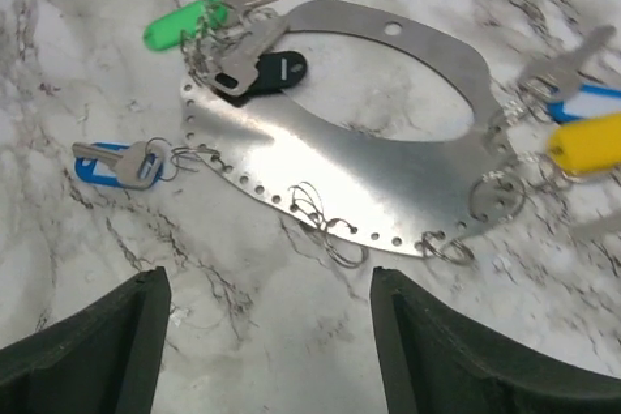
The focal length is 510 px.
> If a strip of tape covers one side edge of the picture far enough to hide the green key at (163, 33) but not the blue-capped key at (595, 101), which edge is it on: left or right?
left
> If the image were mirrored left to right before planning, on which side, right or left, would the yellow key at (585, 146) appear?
left
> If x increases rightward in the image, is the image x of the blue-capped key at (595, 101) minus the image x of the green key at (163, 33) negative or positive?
positive
